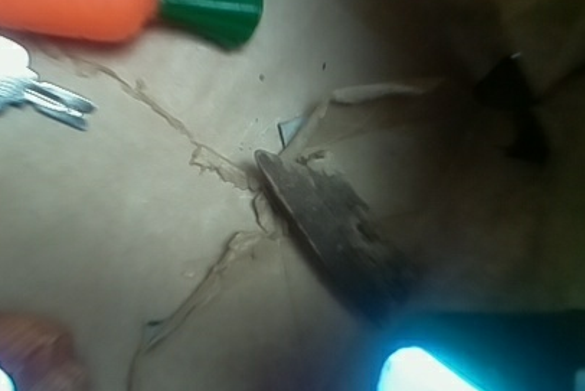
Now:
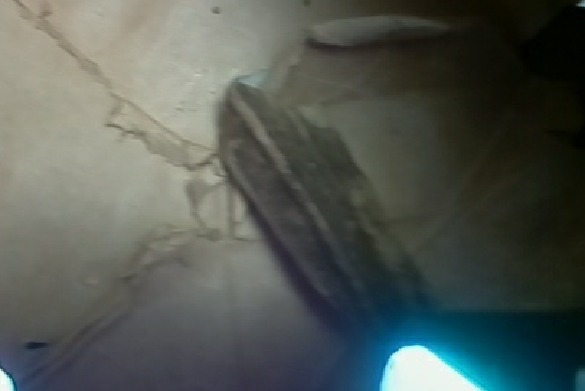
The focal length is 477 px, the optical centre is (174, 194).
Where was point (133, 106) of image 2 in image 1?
[208, 149]
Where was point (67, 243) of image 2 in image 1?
[169, 249]
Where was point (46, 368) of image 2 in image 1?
[164, 339]
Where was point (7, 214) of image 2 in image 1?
[126, 232]
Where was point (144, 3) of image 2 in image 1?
[211, 76]
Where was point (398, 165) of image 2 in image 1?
[396, 176]
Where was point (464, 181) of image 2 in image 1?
[442, 183]
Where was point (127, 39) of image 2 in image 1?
[201, 102]
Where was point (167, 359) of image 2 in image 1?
[246, 325]
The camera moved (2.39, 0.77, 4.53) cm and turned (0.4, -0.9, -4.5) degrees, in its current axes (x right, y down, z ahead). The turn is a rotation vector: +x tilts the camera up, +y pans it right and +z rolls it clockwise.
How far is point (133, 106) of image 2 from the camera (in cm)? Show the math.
Same point in image 1: (208, 149)
Lens distortion: small
Without the rotation = (208, 149) rotated by (-0.4, 0.9, 4.5) degrees = (219, 155)
Parallax in x = 219 - 133 = 86 px
Pixels from centre = 219 - 174 = 45 px
Depth = (focal length * move right - pixels from centre * move ahead) / parallax = (477 * 2.39 - 45 * 4.53) / 86 = (1140.03 - 203.85) / 86 = 936.18 / 86 = 10.9 cm
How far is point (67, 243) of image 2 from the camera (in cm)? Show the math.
Same point in image 1: (169, 249)
Lens distortion: small
Without the rotation = (169, 249) rotated by (-0.4, 0.9, 4.5) degrees = (172, 252)
Parallax in x = 172 - 67 = 105 px
Pixels from centre = 172 - 174 = -2 px
Depth = (focal length * move right - pixels from centre * move ahead) / parallax = (477 * 2.39 - (-2) * 4.53) / 105 = (1140.03 - (-9.06)) / 105 = 1149.09 / 105 = 10.9 cm
